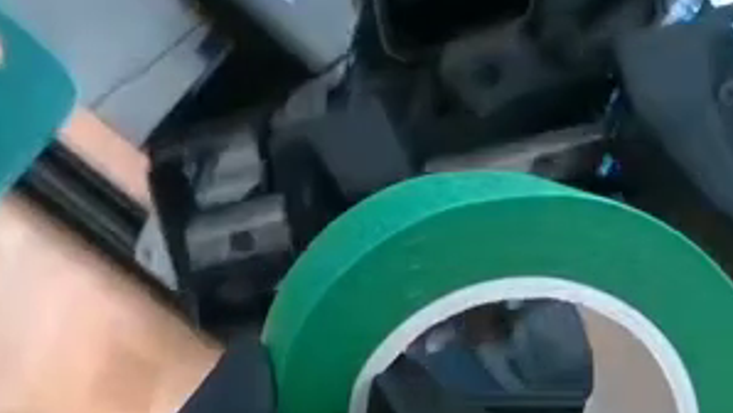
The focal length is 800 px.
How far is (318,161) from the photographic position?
195mm

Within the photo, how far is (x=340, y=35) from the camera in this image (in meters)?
1.00

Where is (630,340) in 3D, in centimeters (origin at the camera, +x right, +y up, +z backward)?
(3.3, -1.7, -10.8)

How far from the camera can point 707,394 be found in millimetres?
109

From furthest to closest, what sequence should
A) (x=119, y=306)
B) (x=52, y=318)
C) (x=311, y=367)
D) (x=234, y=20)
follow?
(x=234, y=20)
(x=119, y=306)
(x=52, y=318)
(x=311, y=367)

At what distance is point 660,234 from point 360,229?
36mm

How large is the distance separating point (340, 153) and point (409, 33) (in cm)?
5.4

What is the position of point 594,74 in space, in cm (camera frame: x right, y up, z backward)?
(5.8, 3.4, -21.9)

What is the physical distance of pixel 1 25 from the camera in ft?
1.74

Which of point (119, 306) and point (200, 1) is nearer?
point (119, 306)

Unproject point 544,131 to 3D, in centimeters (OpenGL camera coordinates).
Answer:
(4.6, 2.0, -22.3)

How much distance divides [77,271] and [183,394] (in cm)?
12.3

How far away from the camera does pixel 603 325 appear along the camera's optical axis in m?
0.11

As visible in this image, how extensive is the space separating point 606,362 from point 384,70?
0.433 ft

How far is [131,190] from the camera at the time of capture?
0.71 metres

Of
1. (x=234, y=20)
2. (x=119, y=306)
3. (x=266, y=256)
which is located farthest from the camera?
(x=234, y=20)

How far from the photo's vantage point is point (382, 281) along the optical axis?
0.313ft

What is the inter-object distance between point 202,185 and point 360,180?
2.18 inches

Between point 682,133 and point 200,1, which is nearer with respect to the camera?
point 682,133

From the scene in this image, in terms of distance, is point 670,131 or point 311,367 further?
point 670,131

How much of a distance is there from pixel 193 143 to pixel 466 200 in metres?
0.13

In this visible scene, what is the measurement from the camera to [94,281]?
1.923 ft

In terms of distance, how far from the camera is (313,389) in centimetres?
9.4
